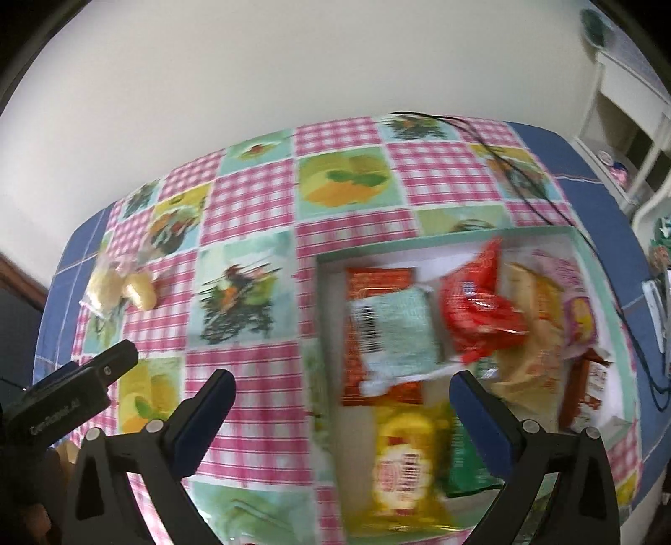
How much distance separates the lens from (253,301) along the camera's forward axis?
9.36 inches

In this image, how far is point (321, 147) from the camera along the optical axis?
318 mm

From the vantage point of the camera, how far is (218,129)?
0.33 m

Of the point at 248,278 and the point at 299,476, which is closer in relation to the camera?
the point at 299,476

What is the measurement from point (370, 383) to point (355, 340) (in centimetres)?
4.0

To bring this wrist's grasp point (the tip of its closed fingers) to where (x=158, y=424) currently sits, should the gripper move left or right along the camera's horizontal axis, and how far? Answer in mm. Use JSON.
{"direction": "left", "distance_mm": 62}

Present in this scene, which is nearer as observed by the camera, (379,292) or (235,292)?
(379,292)

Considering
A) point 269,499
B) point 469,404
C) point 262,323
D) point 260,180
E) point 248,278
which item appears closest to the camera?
point 469,404

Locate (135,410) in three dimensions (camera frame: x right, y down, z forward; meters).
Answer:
(-0.231, 0.129, 0.200)

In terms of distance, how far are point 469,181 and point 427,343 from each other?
22.6cm

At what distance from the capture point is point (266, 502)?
0.16 meters

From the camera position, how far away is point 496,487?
124 mm

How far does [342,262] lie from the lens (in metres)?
0.22

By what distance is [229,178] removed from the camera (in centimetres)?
31.8

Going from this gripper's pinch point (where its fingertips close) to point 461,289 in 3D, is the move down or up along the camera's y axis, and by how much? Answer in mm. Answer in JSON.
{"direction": "up", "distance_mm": 40}

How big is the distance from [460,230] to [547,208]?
0.15 m

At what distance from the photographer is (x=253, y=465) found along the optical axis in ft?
0.57

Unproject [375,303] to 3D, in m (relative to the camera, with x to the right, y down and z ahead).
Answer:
(0.024, 0.005, 0.179)

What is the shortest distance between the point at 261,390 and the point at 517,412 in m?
0.21

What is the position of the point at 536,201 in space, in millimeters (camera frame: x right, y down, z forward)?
(254, -122, 246)

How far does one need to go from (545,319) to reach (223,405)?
18.7 cm

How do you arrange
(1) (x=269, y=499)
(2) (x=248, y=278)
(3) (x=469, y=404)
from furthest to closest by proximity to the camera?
(2) (x=248, y=278) → (1) (x=269, y=499) → (3) (x=469, y=404)

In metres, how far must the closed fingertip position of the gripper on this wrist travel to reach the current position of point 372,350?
0.04

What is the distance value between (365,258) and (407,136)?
23.0cm

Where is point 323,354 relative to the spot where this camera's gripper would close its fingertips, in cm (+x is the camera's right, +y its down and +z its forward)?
(-1.4, 0.9, 6.7)

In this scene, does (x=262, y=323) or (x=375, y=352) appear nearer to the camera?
(x=375, y=352)

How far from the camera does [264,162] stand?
321 mm
